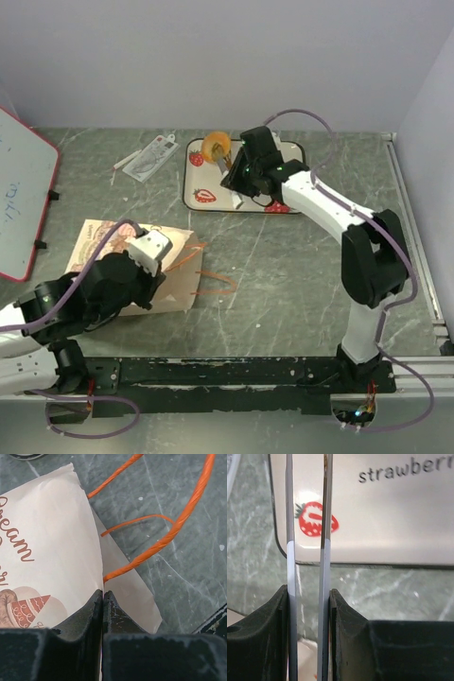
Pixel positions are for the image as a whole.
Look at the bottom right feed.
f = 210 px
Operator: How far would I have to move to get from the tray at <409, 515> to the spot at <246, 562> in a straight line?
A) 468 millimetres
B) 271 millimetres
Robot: B) 271 millimetres
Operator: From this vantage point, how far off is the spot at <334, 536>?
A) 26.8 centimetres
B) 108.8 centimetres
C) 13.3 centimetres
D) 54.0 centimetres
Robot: A) 26.8 centimetres
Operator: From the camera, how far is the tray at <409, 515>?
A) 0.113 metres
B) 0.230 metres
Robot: B) 0.230 metres
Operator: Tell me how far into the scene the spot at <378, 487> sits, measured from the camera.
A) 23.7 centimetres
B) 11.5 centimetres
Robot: A) 23.7 centimetres
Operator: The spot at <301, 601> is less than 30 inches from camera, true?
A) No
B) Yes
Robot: B) Yes
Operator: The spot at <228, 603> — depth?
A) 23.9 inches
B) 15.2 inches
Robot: B) 15.2 inches
